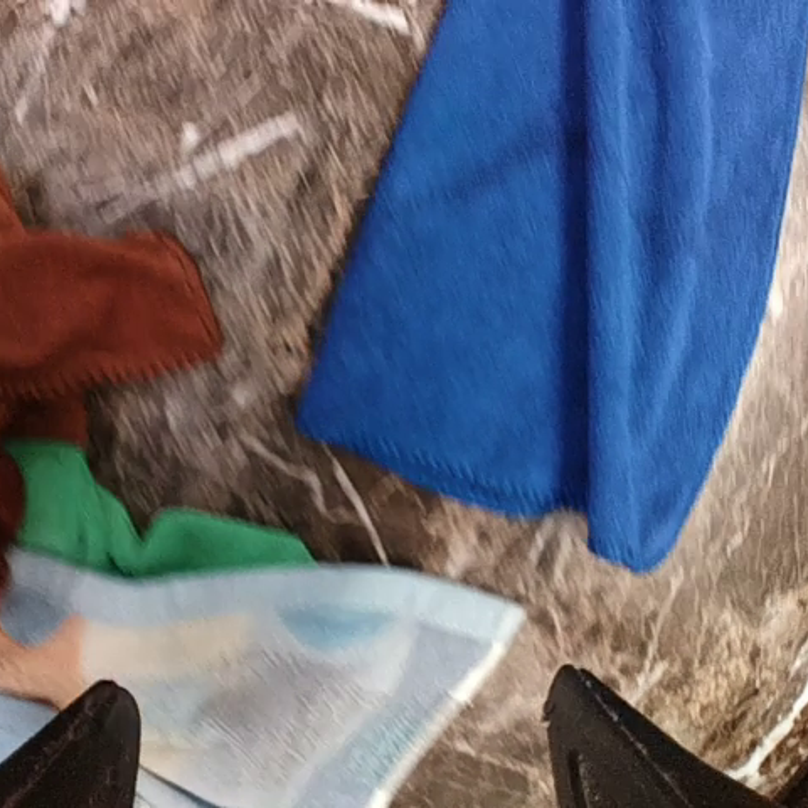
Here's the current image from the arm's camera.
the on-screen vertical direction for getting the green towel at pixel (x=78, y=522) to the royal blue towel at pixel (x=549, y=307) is up
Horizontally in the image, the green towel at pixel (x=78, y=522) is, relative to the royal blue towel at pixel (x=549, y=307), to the left.
